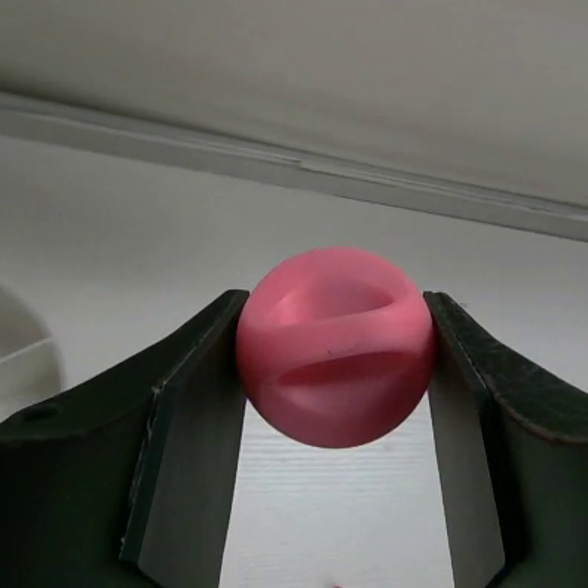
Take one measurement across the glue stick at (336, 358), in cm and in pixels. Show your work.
True span: about 4.2 cm
Opposite edges: (336, 248), (336, 447)
Span in the image = 447 - 248 = 199 px
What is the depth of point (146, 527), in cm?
7.3
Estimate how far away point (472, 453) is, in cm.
8.4
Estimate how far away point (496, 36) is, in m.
0.394
